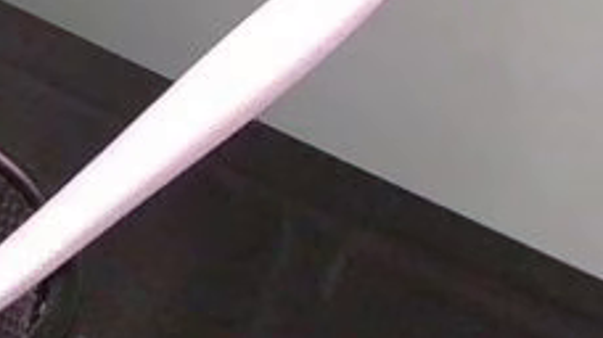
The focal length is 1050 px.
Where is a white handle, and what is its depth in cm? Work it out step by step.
Location: (305, 22)
Opposite edges: (117, 140), (157, 189)
Span in pixels = sqrt((157 - 117)^2 + (189 - 140)^2) = 63 px
Real span: about 1.2 cm
Depth = focal length * real span / span in pixels = 1050 * 1.2 / 63 = 20.0 cm
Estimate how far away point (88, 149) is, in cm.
39.6
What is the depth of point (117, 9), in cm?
81.5
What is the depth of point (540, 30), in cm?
72.1
